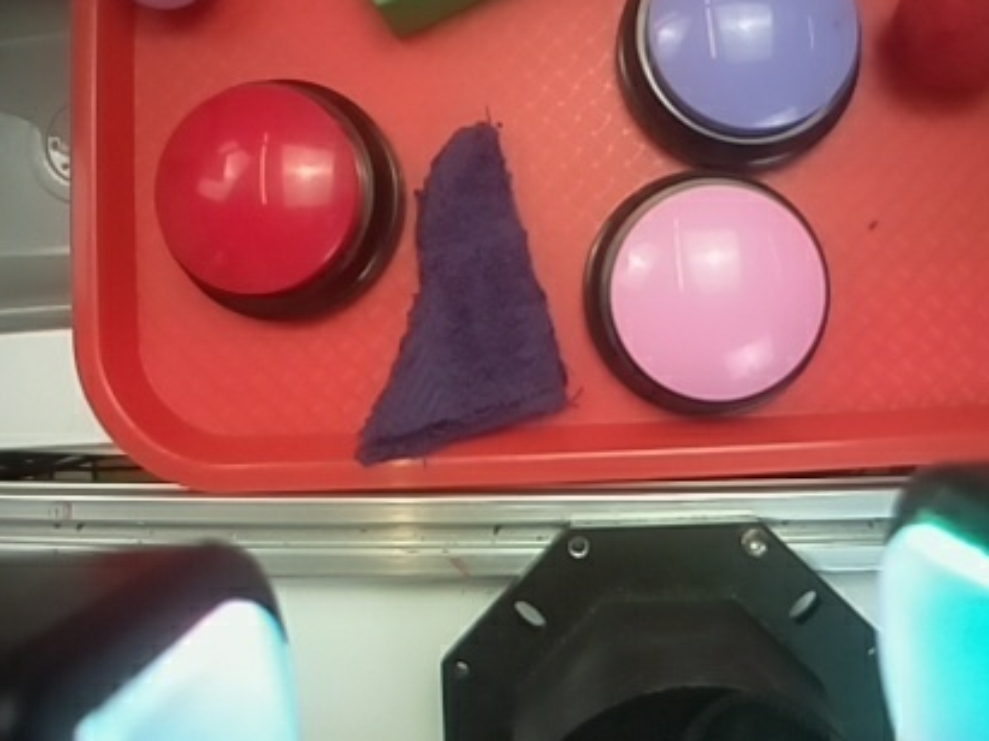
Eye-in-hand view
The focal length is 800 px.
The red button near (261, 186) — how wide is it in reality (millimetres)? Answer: I'd say 83 mm.
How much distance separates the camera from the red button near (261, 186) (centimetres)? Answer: Around 26.4 cm.
